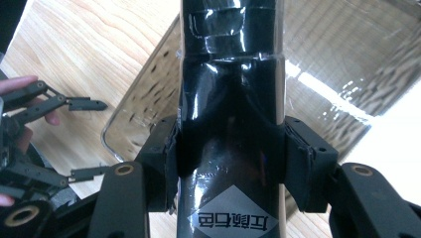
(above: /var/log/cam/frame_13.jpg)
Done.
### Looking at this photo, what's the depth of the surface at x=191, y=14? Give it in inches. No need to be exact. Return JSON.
{"result_in": 3}

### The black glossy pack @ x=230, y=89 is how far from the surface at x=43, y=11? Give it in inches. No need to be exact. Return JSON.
{"result_in": 14}

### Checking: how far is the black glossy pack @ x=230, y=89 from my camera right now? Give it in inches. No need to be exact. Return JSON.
{"result_in": 3}

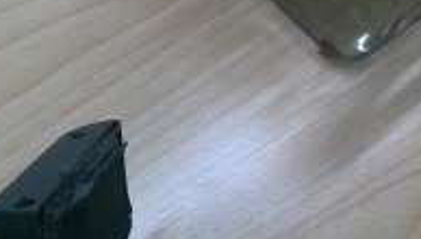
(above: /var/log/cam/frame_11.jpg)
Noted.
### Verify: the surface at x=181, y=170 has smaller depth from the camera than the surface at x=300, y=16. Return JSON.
{"result": true}

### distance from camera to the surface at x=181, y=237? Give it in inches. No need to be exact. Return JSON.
{"result_in": 5}

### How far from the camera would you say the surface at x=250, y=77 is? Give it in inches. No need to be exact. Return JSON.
{"result_in": 6}

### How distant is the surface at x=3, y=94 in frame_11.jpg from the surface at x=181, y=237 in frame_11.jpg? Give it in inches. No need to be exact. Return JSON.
{"result_in": 3}

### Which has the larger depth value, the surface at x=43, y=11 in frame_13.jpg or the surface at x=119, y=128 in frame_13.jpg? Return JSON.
{"result": "surface at x=43, y=11 in frame_13.jpg"}

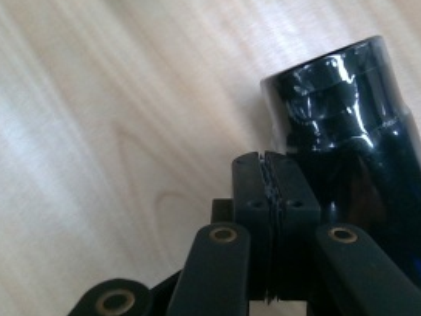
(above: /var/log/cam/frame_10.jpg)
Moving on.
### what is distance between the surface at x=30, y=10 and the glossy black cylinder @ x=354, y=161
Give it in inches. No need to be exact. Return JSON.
{"result_in": 5}

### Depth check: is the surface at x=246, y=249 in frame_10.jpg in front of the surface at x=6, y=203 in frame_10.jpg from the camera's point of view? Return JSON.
{"result": true}

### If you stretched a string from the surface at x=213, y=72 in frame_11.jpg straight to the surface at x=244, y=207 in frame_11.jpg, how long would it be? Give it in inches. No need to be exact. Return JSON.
{"result_in": 2}

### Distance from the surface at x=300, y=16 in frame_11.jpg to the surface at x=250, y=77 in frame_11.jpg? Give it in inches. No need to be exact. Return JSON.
{"result_in": 1}

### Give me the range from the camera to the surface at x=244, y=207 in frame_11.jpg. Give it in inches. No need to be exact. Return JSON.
{"result_in": 5}

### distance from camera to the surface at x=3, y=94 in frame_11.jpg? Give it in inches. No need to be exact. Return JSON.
{"result_in": 6}

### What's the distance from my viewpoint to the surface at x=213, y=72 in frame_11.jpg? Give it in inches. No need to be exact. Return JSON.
{"result_in": 6}

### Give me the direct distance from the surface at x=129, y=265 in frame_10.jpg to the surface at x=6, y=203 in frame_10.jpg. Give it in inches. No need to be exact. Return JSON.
{"result_in": 2}

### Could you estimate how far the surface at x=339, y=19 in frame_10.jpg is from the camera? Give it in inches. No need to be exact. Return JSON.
{"result_in": 5}

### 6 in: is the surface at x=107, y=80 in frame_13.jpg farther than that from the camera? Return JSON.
{"result": true}

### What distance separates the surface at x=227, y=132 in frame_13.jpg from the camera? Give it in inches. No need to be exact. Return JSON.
{"result_in": 3}

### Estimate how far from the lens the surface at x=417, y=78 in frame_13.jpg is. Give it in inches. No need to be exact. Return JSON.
{"result_in": 7}

